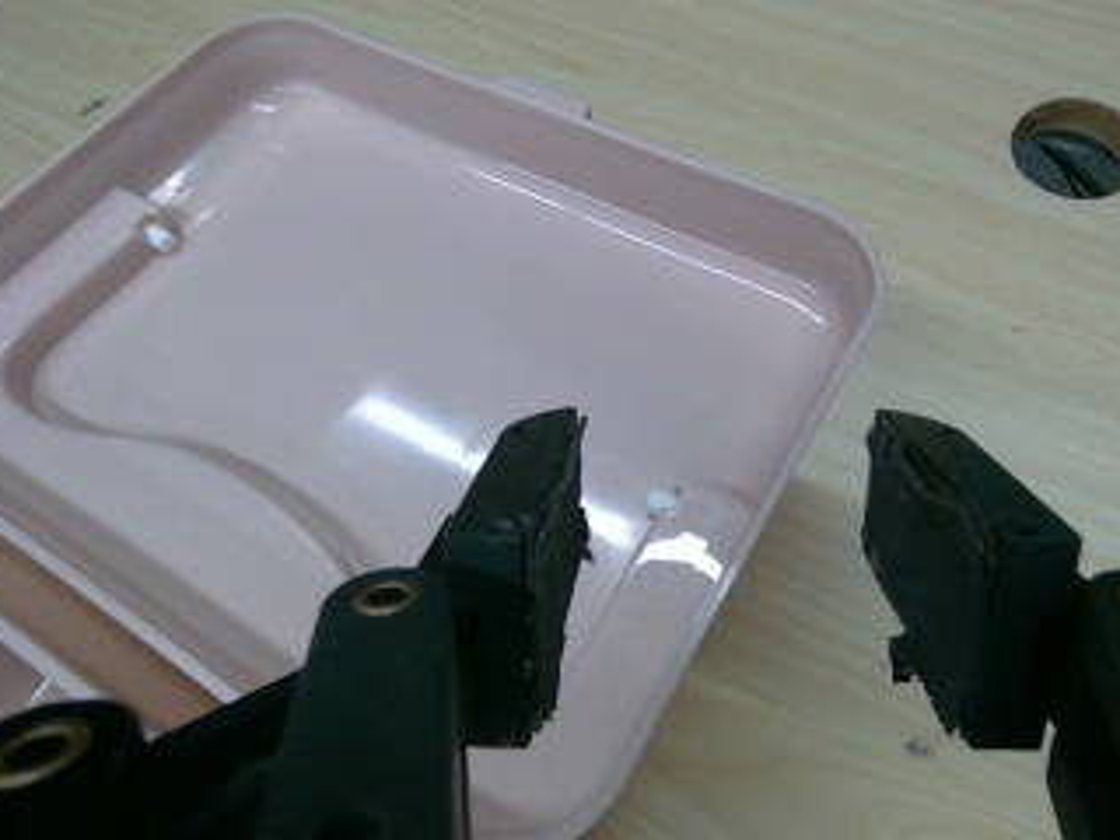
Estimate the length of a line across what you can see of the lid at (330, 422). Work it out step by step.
True size ≈ 16.2 cm
Opposite edges: (196, 679), (507, 87)
Size in the image = √((507 - 196)² + (679 - 87)²) = 669 px
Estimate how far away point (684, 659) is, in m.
0.140
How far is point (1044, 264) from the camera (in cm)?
27.9
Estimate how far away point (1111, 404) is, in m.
0.257
